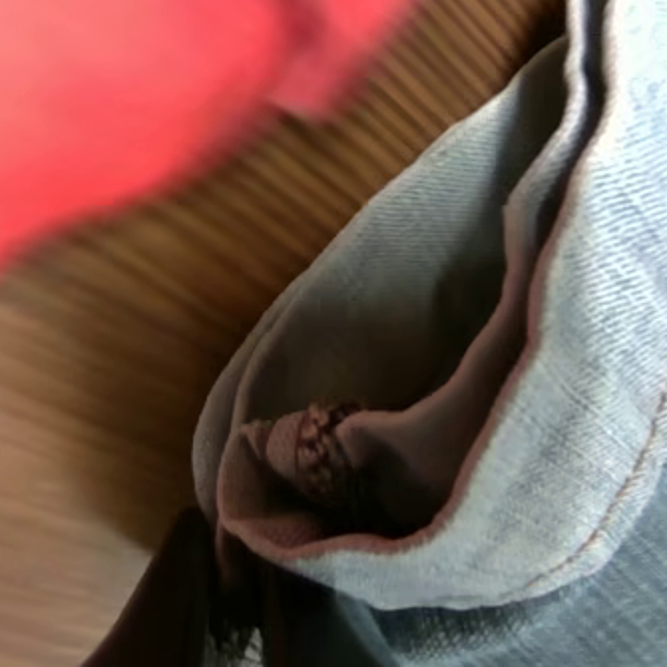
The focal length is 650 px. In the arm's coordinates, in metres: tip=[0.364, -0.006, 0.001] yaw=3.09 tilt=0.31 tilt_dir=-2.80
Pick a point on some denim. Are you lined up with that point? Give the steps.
Denim: at (650, 180)
Going straight down, the gripper lands at: (212, 484)
Error right in the image ~ 0.079 m
Error up in the image ~ 0.048 m
Image right, in the arm's axes = (cos(yaw), sin(yaw)) = (cos(3.09), sin(3.09)) = (-0.999, 0.052)
Image up, in the arm's axes = (-sin(yaw), cos(yaw)) = (-0.052, -0.999)
Move = error right * image right + error up * image up = 0.079 * (-0.999, 0.052) + 0.048 * (-0.052, -0.999) = (-0.081, -0.044) m
Target = tip + move = (0.364, -0.006) + (-0.081, -0.044) = (0.283, -0.050) m
Distance to move = sqrt((-0.081)**2 + (-0.044)**2) = 0.092 m
Lined up (within 0.02 m)? 0.092 >= 0.02, so no
